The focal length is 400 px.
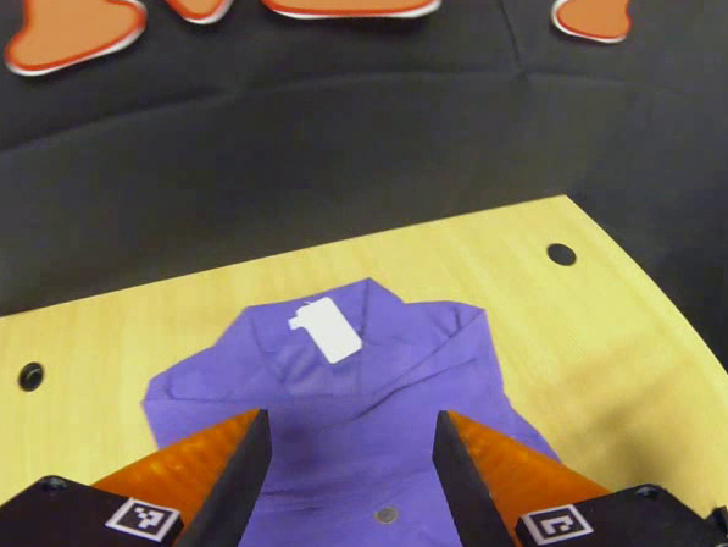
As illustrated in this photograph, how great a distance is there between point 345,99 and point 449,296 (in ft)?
1.106

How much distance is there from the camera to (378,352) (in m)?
0.479

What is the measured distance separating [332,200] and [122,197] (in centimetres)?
27.8

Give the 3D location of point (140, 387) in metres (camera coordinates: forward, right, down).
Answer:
(0.437, -0.294, 0.173)

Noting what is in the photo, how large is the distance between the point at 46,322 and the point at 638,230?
1174 millimetres

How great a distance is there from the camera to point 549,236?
0.653 m

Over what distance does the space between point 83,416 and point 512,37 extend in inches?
29.30

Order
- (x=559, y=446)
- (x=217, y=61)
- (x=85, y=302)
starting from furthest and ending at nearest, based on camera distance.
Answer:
(x=85, y=302) → (x=559, y=446) → (x=217, y=61)

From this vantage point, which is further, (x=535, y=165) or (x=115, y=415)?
(x=535, y=165)

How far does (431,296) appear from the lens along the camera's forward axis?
0.558m

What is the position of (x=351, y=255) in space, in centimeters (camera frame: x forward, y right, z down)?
(61.4, -1.9, -3.2)

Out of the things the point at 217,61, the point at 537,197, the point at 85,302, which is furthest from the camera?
the point at 537,197

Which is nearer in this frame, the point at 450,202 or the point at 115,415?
the point at 115,415

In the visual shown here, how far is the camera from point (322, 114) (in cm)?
38.6

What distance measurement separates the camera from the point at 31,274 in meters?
0.422

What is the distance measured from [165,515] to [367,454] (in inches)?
13.88

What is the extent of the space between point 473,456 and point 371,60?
380mm

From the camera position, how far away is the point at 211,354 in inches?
18.54

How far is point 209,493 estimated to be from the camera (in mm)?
83

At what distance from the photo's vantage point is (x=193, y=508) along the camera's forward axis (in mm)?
75

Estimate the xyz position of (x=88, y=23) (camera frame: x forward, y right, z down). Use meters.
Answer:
(0.189, -0.219, -0.227)

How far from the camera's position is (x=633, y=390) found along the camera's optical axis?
16.87 inches
